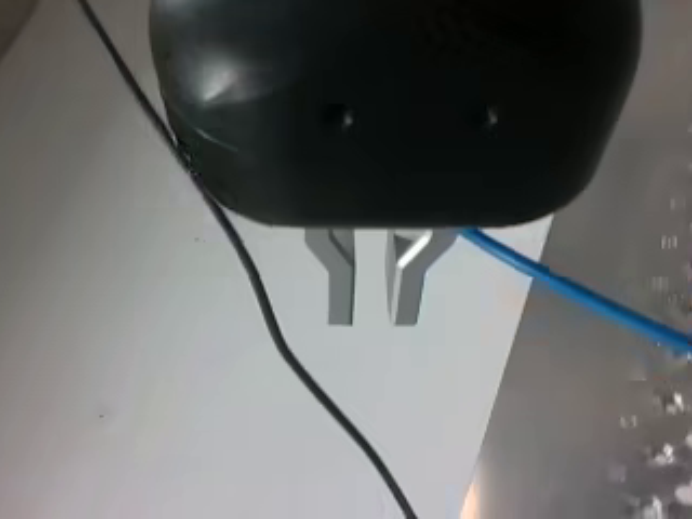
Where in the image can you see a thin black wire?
(273, 334)

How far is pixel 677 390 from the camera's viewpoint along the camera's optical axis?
0.806 ft

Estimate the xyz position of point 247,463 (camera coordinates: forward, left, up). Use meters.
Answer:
(0.303, 0.046, -0.096)

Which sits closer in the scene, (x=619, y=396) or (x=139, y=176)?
(x=619, y=396)

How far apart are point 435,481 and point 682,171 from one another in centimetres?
17.0

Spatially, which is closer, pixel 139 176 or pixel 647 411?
pixel 647 411

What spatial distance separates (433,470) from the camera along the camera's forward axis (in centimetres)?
26.3

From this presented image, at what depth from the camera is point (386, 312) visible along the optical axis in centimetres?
31.1

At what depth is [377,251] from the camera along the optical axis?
1.089ft

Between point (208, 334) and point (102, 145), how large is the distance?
0.210 m

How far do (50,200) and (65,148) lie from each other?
5.0 centimetres

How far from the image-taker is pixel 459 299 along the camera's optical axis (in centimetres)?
30.0

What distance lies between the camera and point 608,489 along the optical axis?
23.6cm

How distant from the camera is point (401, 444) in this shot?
0.273 metres

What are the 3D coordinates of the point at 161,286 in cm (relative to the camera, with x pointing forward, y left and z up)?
(38.8, 11.0, -1.6)

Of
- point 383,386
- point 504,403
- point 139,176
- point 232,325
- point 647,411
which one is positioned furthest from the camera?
point 139,176

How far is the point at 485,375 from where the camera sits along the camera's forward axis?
27.6cm

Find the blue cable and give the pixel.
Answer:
[604,312]

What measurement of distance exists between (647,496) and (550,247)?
111mm
